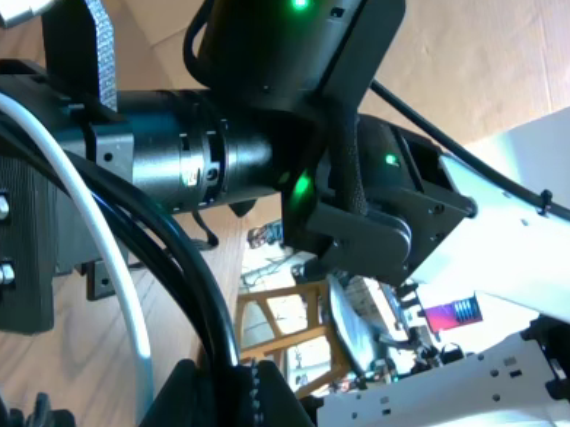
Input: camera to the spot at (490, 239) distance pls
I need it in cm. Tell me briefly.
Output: 24.0 cm, roughly.
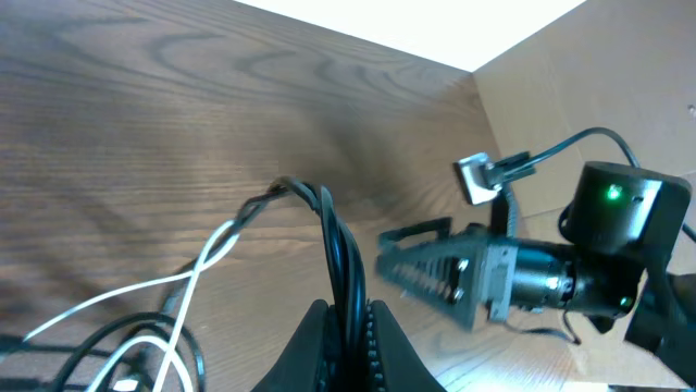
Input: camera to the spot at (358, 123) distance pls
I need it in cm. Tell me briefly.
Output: 57.8 cm, roughly.
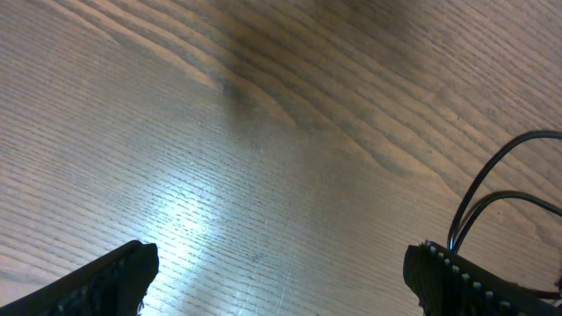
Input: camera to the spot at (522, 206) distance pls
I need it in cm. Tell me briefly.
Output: 25.0 cm, roughly.
